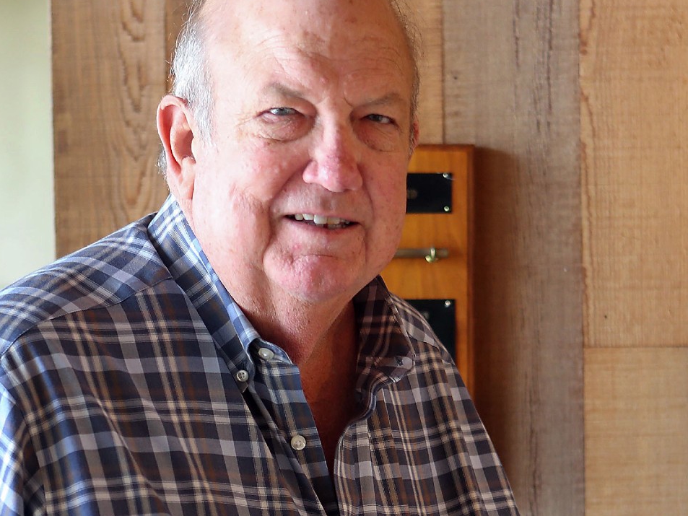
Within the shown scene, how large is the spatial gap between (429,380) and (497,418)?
49 cm

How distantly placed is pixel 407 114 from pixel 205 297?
10.4 inches

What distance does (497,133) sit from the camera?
1626 millimetres

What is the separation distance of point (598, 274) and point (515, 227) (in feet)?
0.49

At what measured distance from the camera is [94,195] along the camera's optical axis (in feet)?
5.51

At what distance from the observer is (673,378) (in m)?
1.61

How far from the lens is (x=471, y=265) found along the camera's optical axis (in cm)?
160

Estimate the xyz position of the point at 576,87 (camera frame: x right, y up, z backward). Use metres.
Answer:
(0.36, 0.27, -1.61)

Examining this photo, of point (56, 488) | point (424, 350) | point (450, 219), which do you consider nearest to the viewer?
point (56, 488)

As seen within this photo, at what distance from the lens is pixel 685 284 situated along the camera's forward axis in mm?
1604

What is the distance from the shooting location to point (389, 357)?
1.09 metres

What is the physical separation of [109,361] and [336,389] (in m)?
0.28

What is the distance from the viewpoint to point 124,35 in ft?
5.46

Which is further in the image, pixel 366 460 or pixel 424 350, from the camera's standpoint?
pixel 424 350

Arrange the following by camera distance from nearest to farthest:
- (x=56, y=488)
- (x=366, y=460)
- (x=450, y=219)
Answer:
1. (x=56, y=488)
2. (x=366, y=460)
3. (x=450, y=219)

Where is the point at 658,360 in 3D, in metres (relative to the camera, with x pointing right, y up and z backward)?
(0.49, -0.16, -1.62)

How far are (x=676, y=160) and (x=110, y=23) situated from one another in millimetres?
910

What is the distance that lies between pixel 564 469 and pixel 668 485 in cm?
17

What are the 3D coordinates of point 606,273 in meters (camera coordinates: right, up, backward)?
(0.41, -0.02, -1.62)

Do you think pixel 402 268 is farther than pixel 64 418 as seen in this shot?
Yes

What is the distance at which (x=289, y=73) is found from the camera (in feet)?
3.07

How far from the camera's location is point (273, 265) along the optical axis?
96 cm

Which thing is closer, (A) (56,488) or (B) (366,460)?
(A) (56,488)
